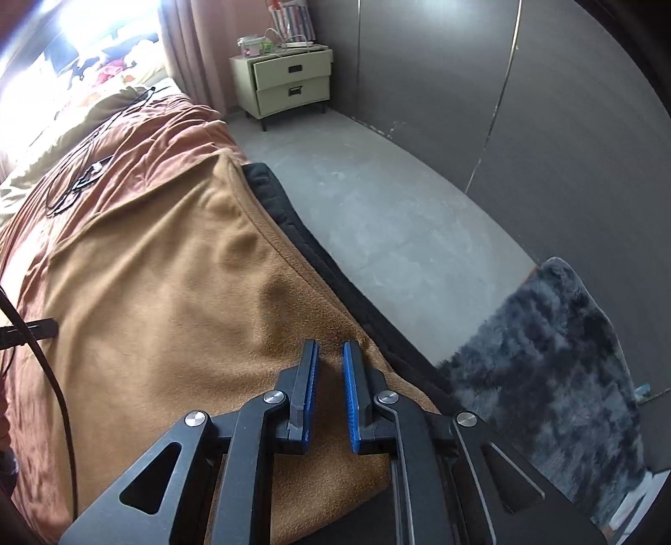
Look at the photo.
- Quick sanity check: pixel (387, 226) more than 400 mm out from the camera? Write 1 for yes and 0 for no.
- 1
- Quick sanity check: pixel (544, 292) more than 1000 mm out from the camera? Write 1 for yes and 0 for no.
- 0
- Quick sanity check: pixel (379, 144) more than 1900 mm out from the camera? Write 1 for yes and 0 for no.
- 0
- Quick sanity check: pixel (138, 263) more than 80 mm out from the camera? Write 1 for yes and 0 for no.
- 1
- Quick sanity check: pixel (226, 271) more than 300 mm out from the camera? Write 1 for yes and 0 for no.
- 0
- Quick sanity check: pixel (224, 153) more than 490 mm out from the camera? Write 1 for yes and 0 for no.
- 0
